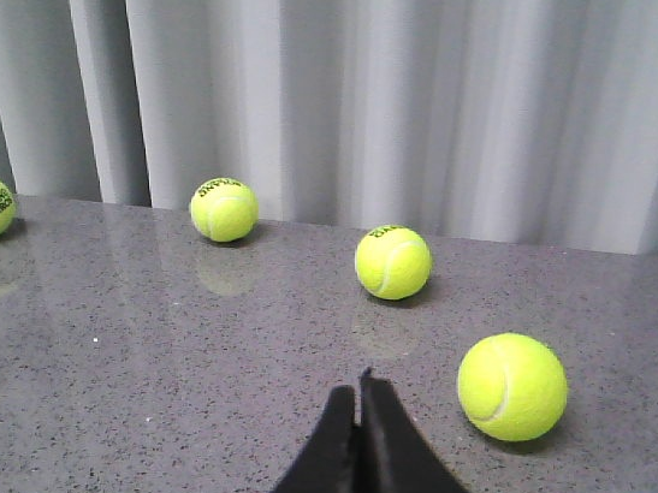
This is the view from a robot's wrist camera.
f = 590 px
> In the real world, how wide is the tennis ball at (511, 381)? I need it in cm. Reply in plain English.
It measures about 6.5cm.
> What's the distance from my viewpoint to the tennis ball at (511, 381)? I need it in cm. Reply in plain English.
About 35.1cm from the camera.
